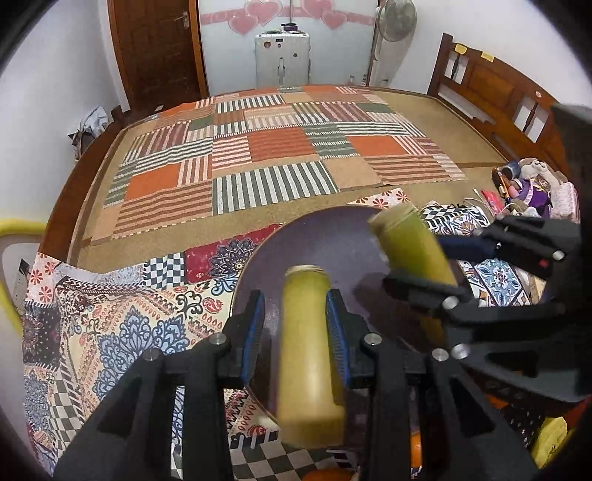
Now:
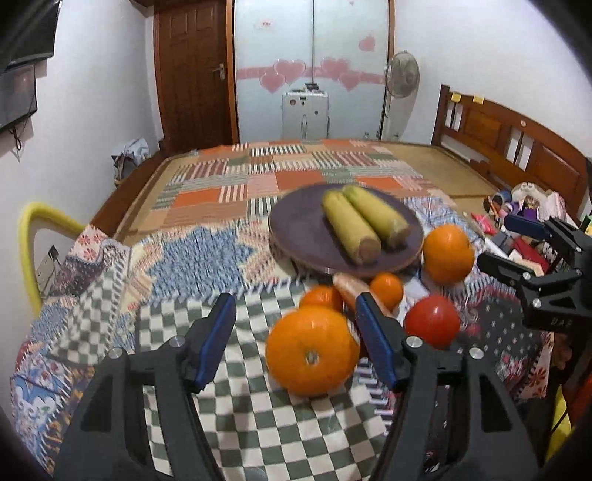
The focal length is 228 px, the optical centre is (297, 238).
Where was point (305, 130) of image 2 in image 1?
[282, 74]
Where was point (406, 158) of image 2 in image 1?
[403, 110]
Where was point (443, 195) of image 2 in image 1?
[451, 164]
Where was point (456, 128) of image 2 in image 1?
[458, 81]
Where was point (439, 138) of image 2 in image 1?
[436, 88]
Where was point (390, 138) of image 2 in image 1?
[379, 83]
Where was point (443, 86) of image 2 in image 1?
[445, 34]
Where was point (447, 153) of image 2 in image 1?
[445, 106]
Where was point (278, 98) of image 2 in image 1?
[251, 41]
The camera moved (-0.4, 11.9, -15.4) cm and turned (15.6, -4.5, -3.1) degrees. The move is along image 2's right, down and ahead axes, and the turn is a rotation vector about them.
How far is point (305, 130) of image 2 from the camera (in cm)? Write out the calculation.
Same point in image 1: (282, 74)
Lens distortion: too large to triangulate
Estimated depth ≈ 164.4 cm
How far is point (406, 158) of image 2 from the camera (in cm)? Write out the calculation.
Same point in image 1: (403, 110)
Lens distortion: too large to triangulate
Estimated depth ≈ 110.5 cm
